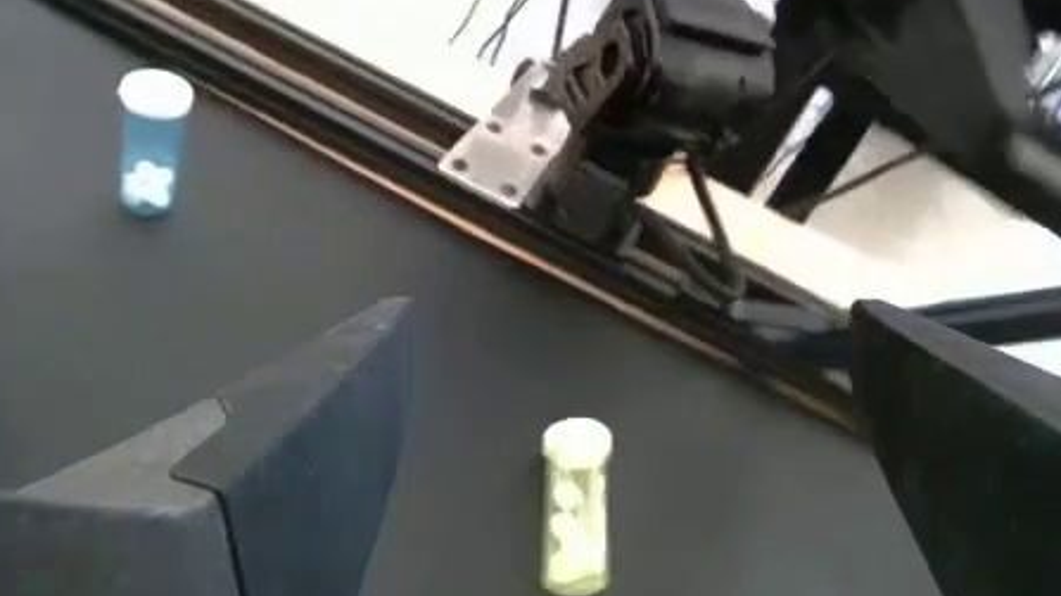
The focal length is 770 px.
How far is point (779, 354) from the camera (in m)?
0.413
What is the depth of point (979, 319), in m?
0.378
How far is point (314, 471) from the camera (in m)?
0.076
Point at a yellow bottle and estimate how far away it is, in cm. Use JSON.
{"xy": [577, 438], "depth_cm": 30.9}
